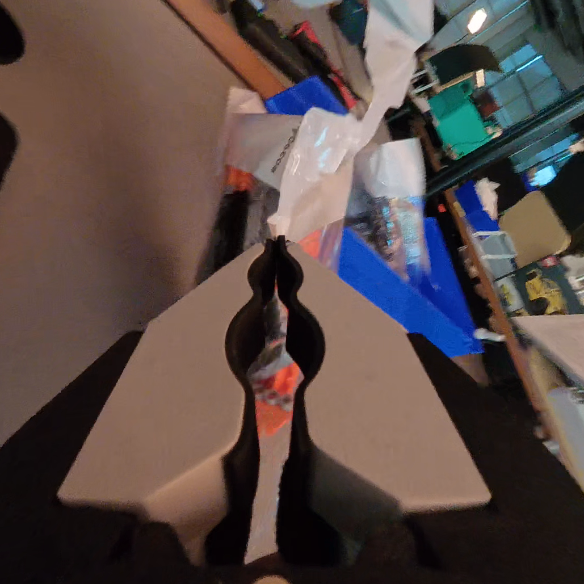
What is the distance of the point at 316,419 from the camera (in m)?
0.076

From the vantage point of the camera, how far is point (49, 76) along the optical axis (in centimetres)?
30.1

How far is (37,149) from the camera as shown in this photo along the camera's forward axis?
0.268 meters

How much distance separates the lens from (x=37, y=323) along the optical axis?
8.73 inches

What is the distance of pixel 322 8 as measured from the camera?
112.9 cm

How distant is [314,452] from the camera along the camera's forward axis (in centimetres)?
7.1

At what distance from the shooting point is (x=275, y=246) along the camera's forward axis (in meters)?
0.130

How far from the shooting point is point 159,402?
0.254 ft

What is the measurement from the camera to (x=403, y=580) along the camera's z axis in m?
0.052
